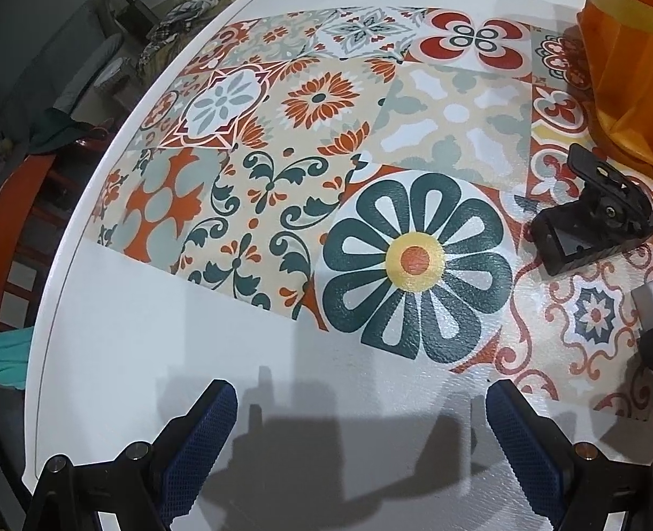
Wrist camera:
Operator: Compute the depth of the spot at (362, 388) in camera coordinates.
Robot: 13.5 centimeters
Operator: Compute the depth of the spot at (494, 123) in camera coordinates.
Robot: 16.1 centimeters
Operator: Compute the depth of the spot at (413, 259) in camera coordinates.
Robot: 14.8 centimeters
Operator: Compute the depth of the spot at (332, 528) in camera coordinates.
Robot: 11.6 centimeters
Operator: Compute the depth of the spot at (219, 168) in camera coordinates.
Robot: 20.8 centimeters
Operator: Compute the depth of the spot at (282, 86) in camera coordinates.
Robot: 22.3 centimeters
